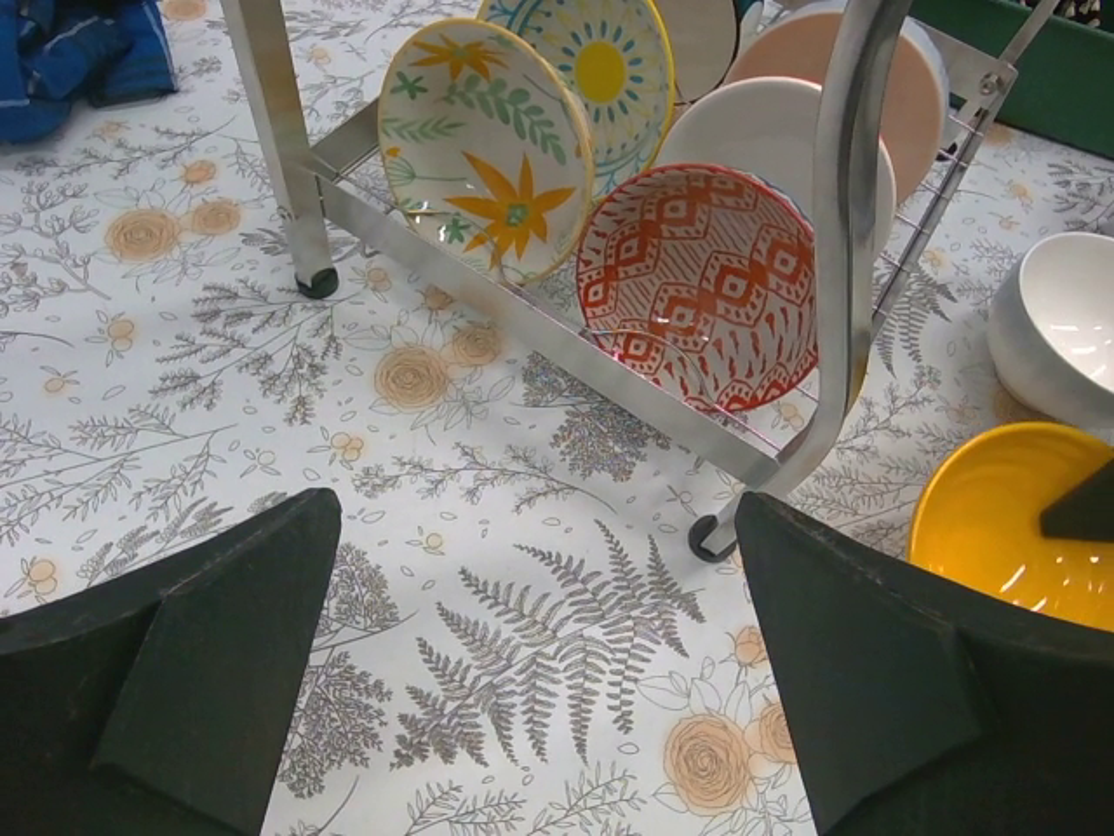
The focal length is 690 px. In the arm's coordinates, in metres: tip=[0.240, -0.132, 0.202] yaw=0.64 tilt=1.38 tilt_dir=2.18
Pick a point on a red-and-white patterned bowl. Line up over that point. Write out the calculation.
Red-and-white patterned bowl: at (693, 260)
Spot straight below the gripper: (480, 659)
Offset right in the picture: about 0.088 m
Offset up in the picture: about 0.172 m
Picture right, in the arm's axes = (cos(yaw), sin(yaw)) = (cos(0.64), sin(0.64)) = (0.802, 0.597)
Picture up, in the arm's axes = (-sin(yaw), cos(yaw)) = (-0.597, 0.802)
Move = offset right * picture right + offset up * picture up = 0.088 * (0.802, 0.597) + 0.172 * (-0.597, 0.802) = (-0.032, 0.190) m
New position = tip + move = (0.240, -0.132) + (-0.032, 0.190) = (0.208, 0.058) m
Length of the move = sqrt((-0.032)^2 + 0.190^2) = 0.193 m
Lined up before the move (within 0.02 m)? 0.193 >= 0.02, so no
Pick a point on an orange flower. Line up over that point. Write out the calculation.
Orange flower: at (474, 56)
Spot straight below the gripper: (480, 659)
Offset right in the picture: about -0.024 m
Offset up in the picture: about 0.245 m
Picture right, in the arm's axes = (cos(yaw), sin(yaw)) = (cos(0.64), sin(0.64)) = (0.802, 0.597)
Picture up, in the arm's axes = (-sin(yaw), cos(yaw)) = (-0.597, 0.802)
Move = offset right * picture right + offset up * picture up = -0.024 * (0.802, 0.597) + 0.245 * (-0.597, 0.802) = (-0.166, 0.182) m
New position = tip + move = (0.240, -0.132) + (-0.166, 0.182) = (0.074, 0.050) m
Length of the move = sqrt((-0.166)^2 + 0.182^2) = 0.246 m
Lined up before the move (within 0.02 m)? 0.246 >= 0.02, so no
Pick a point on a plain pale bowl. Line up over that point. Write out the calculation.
Plain pale bowl: at (1069, 303)
Spot straight below the gripper: (480, 659)
Offset right in the picture: about 0.360 m
Offset up in the picture: about 0.218 m
Picture right, in the arm's axes = (cos(yaw), sin(yaw)) = (cos(0.64), sin(0.64)) = (0.802, 0.597)
Picture up, in the arm's axes = (-sin(yaw), cos(yaw)) = (-0.597, 0.802)
Move = offset right * picture right + offset up * picture up = 0.360 * (0.802, 0.597) + 0.218 * (-0.597, 0.802) = (0.159, 0.390) m
New position = tip + move = (0.240, -0.132) + (0.159, 0.390) = (0.399, 0.258) m
Length of the move = sqrt(0.159^2 + 0.390^2) = 0.421 m
Lined up before the move (within 0.02 m)? 0.421 >= 0.02, so no
